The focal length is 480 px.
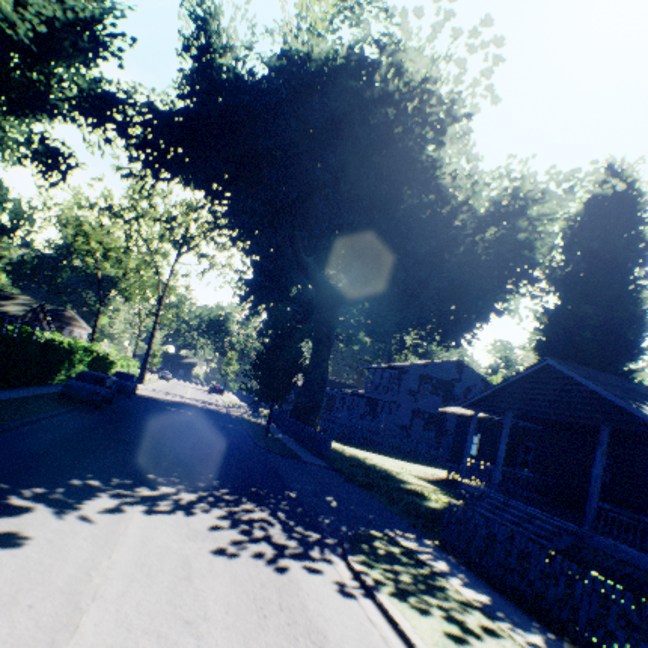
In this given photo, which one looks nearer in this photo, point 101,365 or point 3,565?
point 3,565

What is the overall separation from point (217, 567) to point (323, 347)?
30837 mm

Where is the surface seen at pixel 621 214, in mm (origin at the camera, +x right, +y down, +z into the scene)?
(17103, -6261, 29947)

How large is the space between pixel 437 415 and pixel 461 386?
3.84m

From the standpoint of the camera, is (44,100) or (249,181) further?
(249,181)

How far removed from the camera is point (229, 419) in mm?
35956

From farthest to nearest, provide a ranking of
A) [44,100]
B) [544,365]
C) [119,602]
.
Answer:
[44,100] → [544,365] → [119,602]

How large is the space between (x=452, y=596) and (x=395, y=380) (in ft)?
132

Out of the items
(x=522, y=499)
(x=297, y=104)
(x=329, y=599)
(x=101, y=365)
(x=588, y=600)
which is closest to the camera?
(x=329, y=599)

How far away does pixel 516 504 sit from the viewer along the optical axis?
1906 cm

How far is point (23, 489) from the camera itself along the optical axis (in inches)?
347

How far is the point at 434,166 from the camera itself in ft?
105

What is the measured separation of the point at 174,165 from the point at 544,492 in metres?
27.9

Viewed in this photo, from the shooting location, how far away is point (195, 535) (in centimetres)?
882

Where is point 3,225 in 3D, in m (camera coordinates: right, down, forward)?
(-32.56, -9.99, 46.73)

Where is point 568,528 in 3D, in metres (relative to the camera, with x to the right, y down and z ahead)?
(7.93, 6.71, 16.24)

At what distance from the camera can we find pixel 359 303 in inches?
1771

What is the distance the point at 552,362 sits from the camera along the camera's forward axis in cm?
1875

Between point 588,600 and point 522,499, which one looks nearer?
point 588,600

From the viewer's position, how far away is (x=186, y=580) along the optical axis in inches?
268

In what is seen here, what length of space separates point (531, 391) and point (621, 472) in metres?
5.53

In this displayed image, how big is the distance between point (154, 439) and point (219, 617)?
1341 centimetres

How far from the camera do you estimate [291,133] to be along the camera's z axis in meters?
30.5
